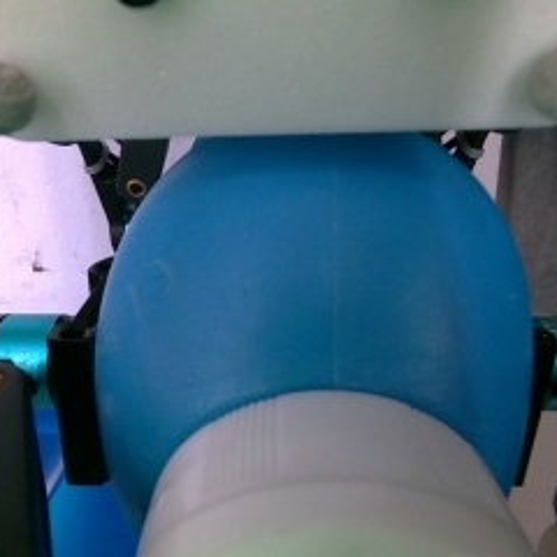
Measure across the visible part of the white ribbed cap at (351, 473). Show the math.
Physical size ≈ 3.8 cm
Edges: (163, 473), (490, 473)
Size in the image = 490 − 163 = 327 px
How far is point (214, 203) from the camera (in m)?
0.069
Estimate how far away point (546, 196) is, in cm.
35.4
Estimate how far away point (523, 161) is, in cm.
35.4
